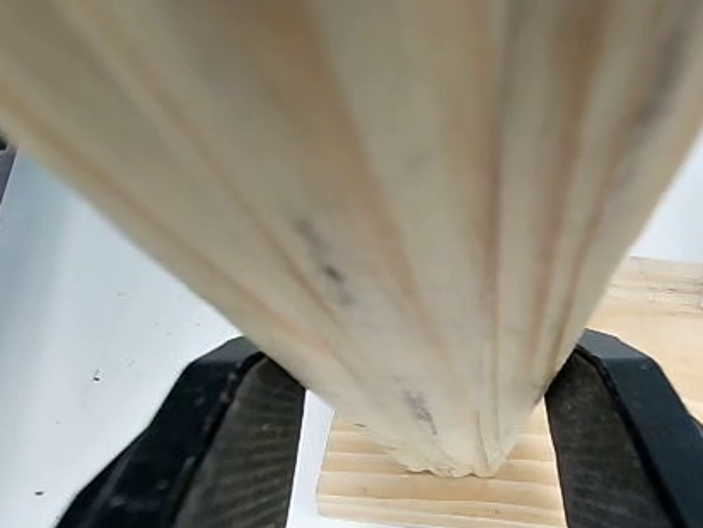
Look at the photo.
Q: Given 70 mm, is the spot at x=306, y=86 nearer the camera than that? Answer yes or no.
A: Yes
Q: Please report the distance between the lens and the spot at x=601, y=397. Use millimeters. Tell me briefly.
A: Maybe 64 mm.
Q: Which of these two is further from the camera: the spot at x=92, y=366, the spot at x=540, y=337? Tell me briefly.
A: That would be the spot at x=92, y=366.
